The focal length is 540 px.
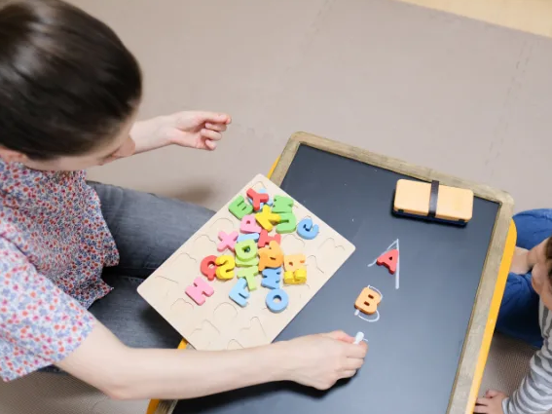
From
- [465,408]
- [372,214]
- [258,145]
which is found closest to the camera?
[465,408]

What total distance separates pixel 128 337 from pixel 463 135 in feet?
3.81

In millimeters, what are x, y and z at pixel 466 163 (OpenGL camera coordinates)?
(568, 130, -1612)

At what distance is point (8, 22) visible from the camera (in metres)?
0.64

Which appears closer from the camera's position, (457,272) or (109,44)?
(109,44)

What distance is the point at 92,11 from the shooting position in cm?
200

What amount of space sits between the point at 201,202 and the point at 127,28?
78 centimetres

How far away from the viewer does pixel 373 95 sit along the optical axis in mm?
1757

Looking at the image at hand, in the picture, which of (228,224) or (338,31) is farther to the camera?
(338,31)

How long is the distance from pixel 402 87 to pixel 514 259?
0.77m

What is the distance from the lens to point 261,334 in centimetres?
88

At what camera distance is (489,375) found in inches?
51.3

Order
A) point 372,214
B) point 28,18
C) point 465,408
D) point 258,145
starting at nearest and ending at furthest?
point 28,18
point 465,408
point 372,214
point 258,145

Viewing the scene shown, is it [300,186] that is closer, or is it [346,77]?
[300,186]

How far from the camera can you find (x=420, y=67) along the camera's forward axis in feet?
5.92

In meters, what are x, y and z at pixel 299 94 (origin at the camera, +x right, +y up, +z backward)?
(0.08, 0.37, -1.77)

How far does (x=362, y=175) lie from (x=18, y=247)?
1.96 feet

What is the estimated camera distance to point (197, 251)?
3.14 ft

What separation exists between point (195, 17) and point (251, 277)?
4.40 ft

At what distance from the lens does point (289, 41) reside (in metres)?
1.89

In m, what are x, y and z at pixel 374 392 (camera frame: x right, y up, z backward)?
(0.15, -0.28, -0.84)

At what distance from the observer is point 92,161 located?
0.78m

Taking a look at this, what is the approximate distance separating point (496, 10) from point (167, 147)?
4.16 feet
